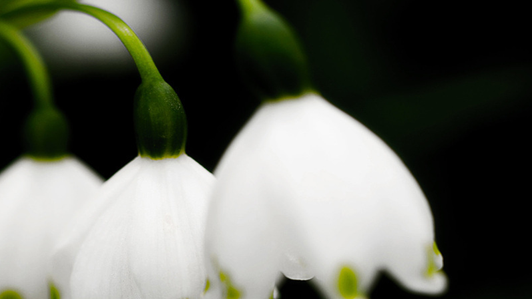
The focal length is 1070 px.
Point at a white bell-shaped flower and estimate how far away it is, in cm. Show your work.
Position in the image: (316, 214)
Endpoints: (215, 193), (432, 238)
Apparent span = √((432 − 215)² + (238 − 193)²) = 222 px
Actual span ≈ 1.6 cm
Distance from the camera = focal length × actual span ÷ apparent span = 1070 × 1.6 ÷ 222 = 7.7 cm
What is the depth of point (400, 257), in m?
0.075
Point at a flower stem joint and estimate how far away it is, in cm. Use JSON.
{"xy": [271, 55], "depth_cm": 8.2}
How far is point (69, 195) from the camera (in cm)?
10.1
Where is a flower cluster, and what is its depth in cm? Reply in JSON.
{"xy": [140, 209], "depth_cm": 8.4}
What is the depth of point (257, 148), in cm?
7.9
